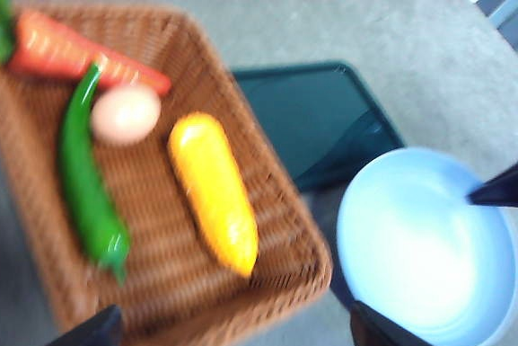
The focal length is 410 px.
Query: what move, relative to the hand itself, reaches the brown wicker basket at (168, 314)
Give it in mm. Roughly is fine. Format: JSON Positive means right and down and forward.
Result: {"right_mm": -52, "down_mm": 104, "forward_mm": 153}
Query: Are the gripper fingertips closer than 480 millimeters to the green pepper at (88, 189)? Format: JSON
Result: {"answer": true}
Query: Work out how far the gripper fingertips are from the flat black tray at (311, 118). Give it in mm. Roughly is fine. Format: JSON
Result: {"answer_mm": 406}
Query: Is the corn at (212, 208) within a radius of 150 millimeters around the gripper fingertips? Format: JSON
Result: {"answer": false}
